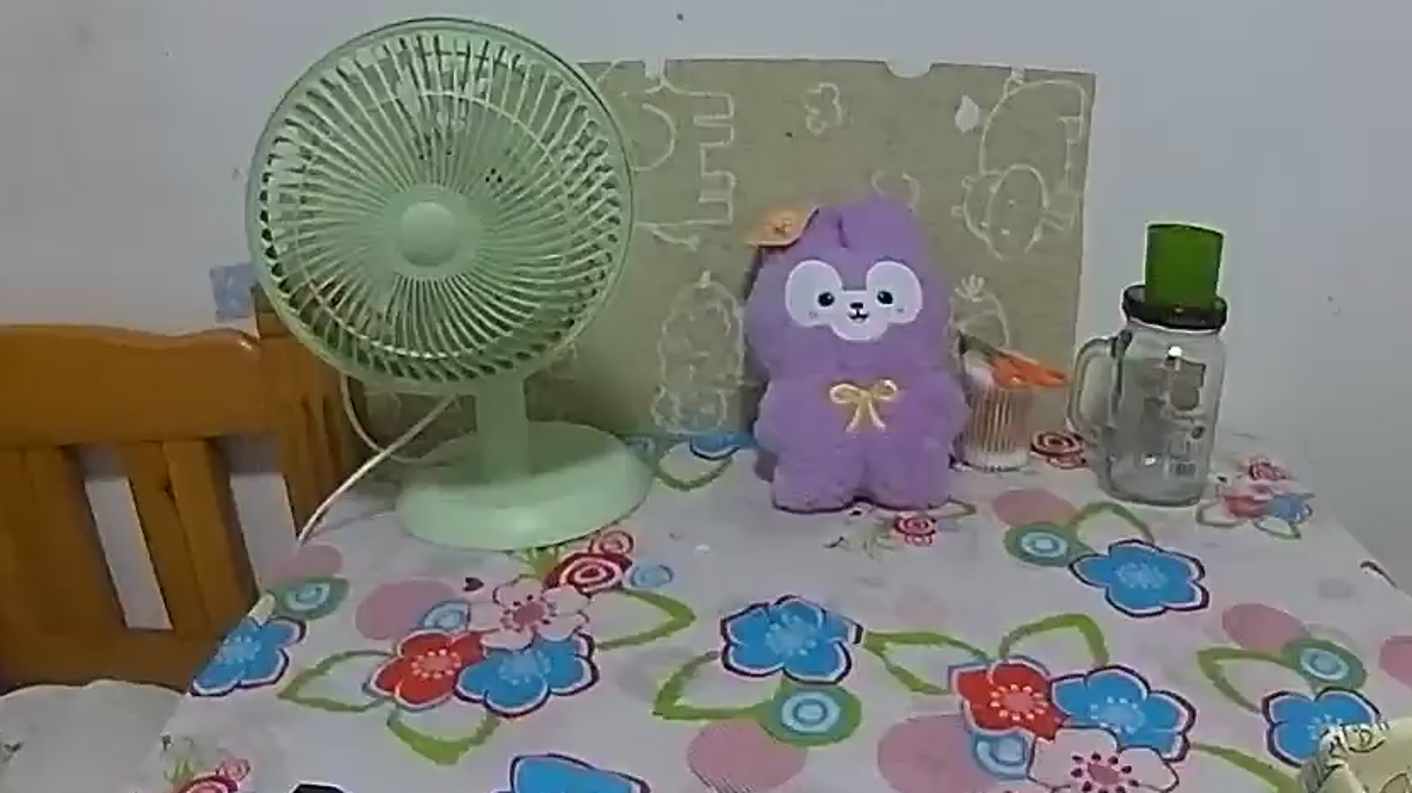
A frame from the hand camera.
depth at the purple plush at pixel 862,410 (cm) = 66
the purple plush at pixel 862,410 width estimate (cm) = 13
